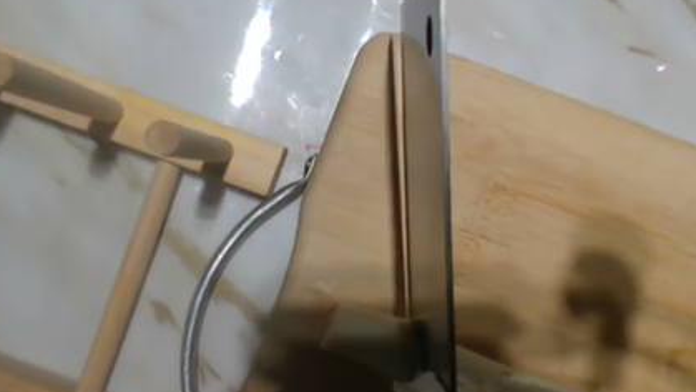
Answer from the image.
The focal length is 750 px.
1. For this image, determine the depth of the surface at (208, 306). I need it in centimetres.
~29.1 centimetres
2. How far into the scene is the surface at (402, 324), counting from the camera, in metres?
~0.268 metres
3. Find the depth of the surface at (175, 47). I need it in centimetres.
~29.2 centimetres
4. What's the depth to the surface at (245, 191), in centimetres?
~29.2 centimetres
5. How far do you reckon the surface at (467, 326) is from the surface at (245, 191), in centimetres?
~9.9 centimetres
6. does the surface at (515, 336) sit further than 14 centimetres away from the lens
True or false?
true
